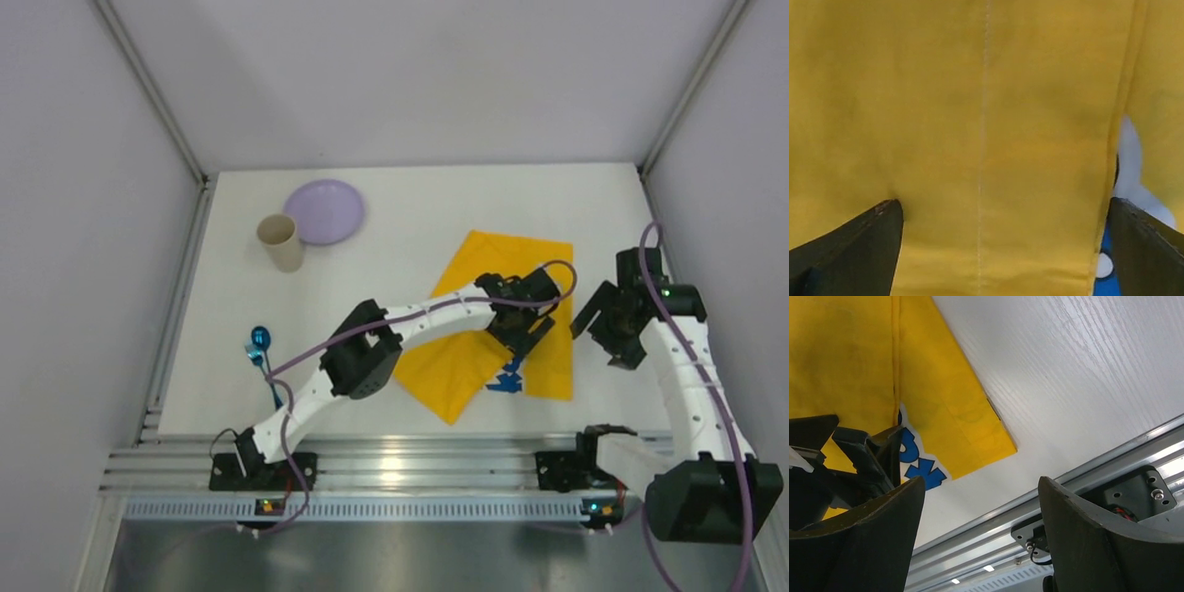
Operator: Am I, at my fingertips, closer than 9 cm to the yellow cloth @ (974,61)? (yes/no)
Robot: yes
